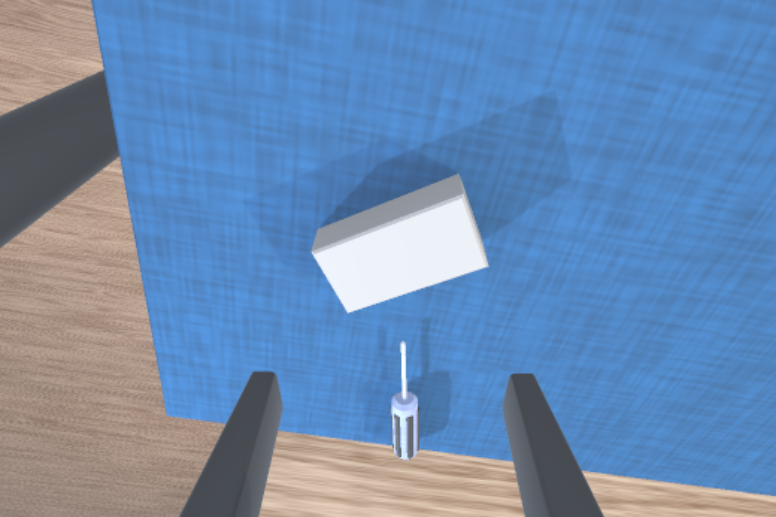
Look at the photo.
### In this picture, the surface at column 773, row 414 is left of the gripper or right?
right

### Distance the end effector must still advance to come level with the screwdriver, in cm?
12.1

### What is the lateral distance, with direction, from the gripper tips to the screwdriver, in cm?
right 0.9

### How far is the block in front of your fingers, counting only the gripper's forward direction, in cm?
11.5

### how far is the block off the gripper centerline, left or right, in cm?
right 0.4

